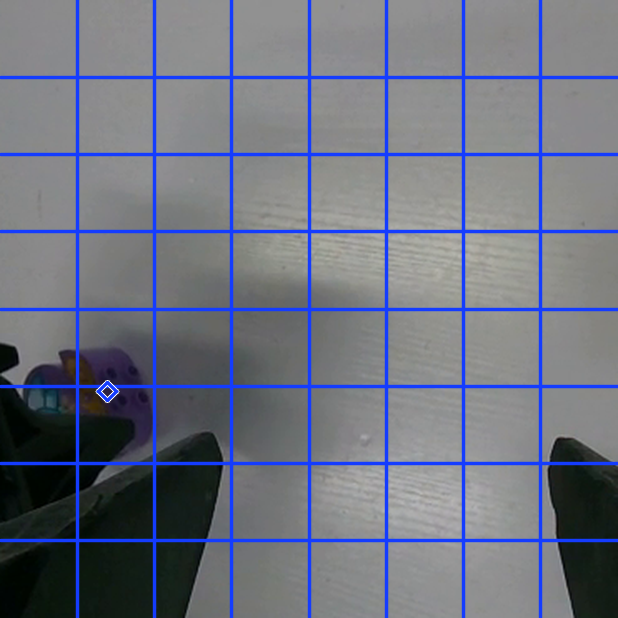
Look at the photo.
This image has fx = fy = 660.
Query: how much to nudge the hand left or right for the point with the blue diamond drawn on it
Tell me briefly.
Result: Roughly 156 millimetres to the left.
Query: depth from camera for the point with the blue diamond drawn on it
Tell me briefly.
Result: 351 millimetres from the camera.
